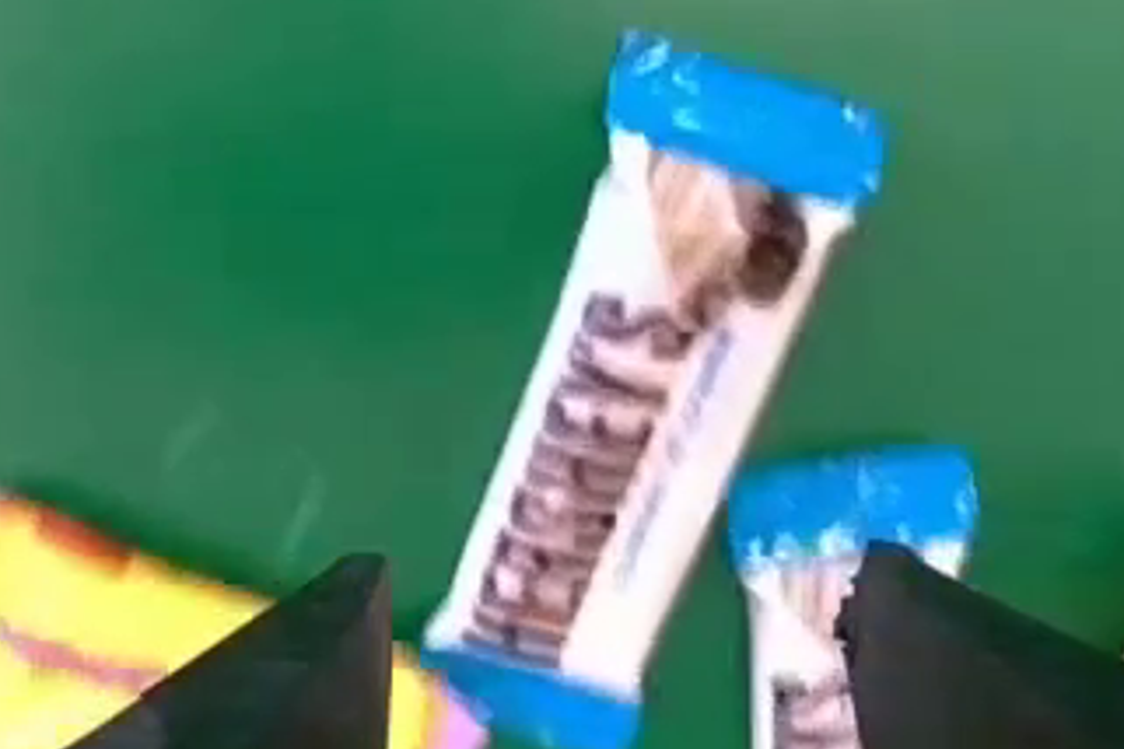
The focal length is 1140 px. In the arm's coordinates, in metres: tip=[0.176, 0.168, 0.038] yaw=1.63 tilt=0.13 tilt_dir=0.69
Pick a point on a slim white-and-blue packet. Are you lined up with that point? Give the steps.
Slim white-and-blue packet: at (740, 169)
Going straight down, the gripper lands at: (584, 426)
Offset right in the image ~ 0.017 m
Offset up in the image ~ 0.031 m
Image right, in the arm's axes = (cos(yaw), sin(yaw)) = (cos(1.63), sin(1.63)) = (-0.059, 0.998)
Image up, in the arm's axes = (-sin(yaw), cos(yaw)) = (-0.998, -0.059)
Move = offset right * image right + offset up * image up = 0.017 * (-0.059, 0.998) + 0.031 * (-0.998, -0.059) = (-0.032, 0.015) m
New position = tip + move = (0.176, 0.168) + (-0.032, 0.015) = (0.144, 0.183) m
Distance to move = sqrt((-0.032)**2 + 0.015**2) = 0.035 m
Lined up (within 0.02 m)? 0.035 >= 0.02, so no
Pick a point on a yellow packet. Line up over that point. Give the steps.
Yellow packet: at (50, 617)
Going straight down, the gripper lands at: (584, 426)
Offset right in the image ~ -0.067 m
Offset up in the image ~ -0.023 m
Image right, in the arm's axes = (cos(yaw), sin(yaw)) = (cos(1.63), sin(1.63)) = (-0.059, 0.998)
Image up, in the arm's axes = (-sin(yaw), cos(yaw)) = (-0.998, -0.059)
Move = offset right * image right + offset up * image up = -0.067 * (-0.059, 0.998) + (-0.023) * (-0.998, -0.059) = (0.027, -0.066) m
New position = tip + move = (0.176, 0.168) + (0.027, -0.066) = (0.203, 0.102) m
Distance to move = sqrt(0.027**2 + (-0.066)**2) = 0.071 m
Lined up before moving (within 0.02 m)? 0.071 >= 0.02, so no
